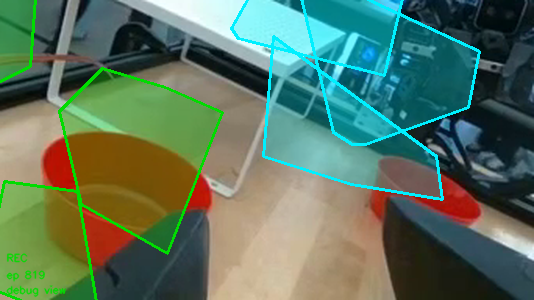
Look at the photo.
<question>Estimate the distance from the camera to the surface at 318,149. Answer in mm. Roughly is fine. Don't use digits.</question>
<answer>six hundred fifty-six millimetres</answer>
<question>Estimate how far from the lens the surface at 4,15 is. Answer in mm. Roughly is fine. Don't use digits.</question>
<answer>two thousand six hundred eighty-seven millimetres</answer>
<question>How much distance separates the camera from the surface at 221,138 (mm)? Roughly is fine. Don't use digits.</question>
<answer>five hundred seventy-three millimetres</answer>
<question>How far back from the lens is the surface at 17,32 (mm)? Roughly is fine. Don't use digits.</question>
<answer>two thousand six hundred twenty-one millimetres</answer>
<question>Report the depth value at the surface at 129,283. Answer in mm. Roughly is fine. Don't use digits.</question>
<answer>sixty-nine millimetres</answer>
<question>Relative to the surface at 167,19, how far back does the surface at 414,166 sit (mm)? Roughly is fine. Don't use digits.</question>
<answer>two hundred eight millimetres</answer>
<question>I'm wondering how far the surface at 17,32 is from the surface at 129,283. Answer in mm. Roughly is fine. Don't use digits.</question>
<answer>two thousand nine hundred forty-five millimetres</answer>
